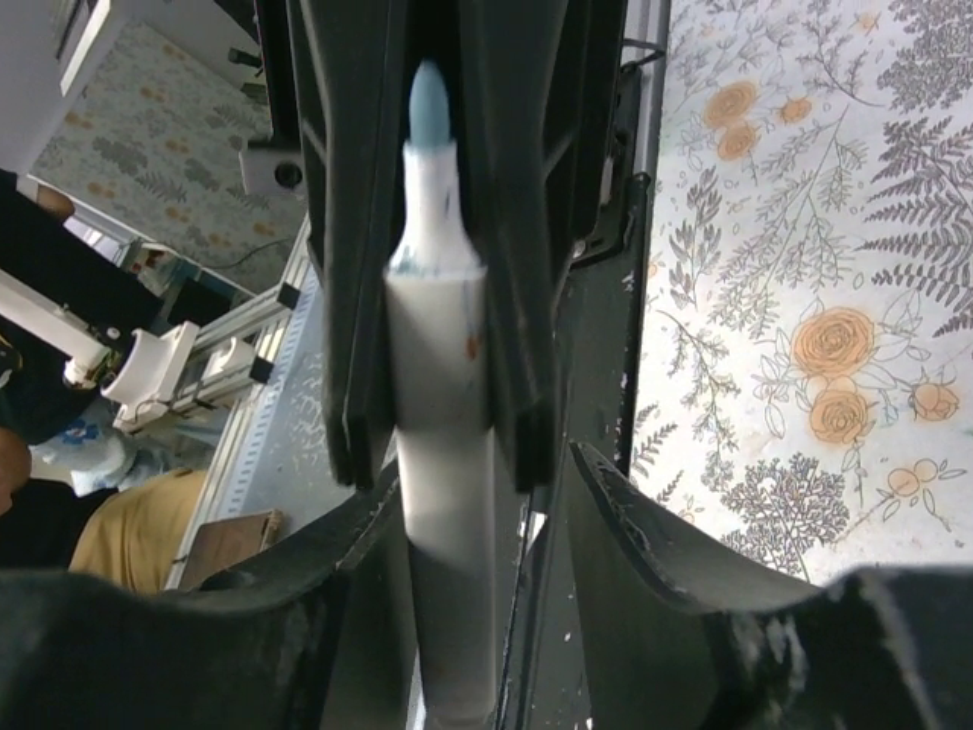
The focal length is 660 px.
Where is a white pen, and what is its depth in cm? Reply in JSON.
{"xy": [437, 272], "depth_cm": 7.5}
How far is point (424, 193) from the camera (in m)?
0.074
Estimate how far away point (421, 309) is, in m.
0.076
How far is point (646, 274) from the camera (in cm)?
44.1
